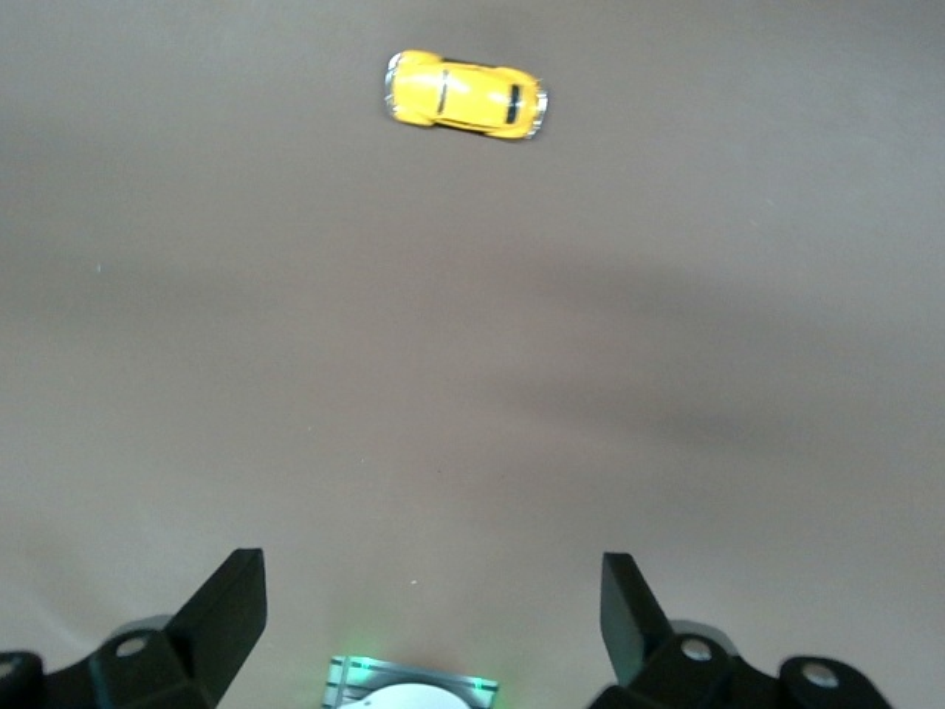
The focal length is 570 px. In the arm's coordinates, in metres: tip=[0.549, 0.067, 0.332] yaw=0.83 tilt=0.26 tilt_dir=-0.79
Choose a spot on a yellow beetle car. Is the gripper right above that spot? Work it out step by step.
Yellow beetle car: at (496, 102)
Going straight down, the gripper lands at: (463, 282)
Gap right in the picture ≈ 0.027 m
Gap up in the picture ≈ 0.135 m
Picture right, in the arm's axes = (cos(yaw), sin(yaw)) = (cos(0.83), sin(0.83)) = (0.675, 0.738)
Picture up, in the arm's axes = (-sin(yaw), cos(yaw)) = (-0.738, 0.675)
Move = gap right × picture right + gap up × picture up = 0.027 × (0.675, 0.738) + 0.135 × (-0.738, 0.675) = (-0.081, 0.111) m
Target = tip + move = (0.549, 0.067) + (-0.081, 0.111) = (0.468, 0.178) m
Distance to move = √((-0.081)² + 0.111²) = 0.137 m
Lined up (within 0.02 m)? 0.137 ≥ 0.02, so no
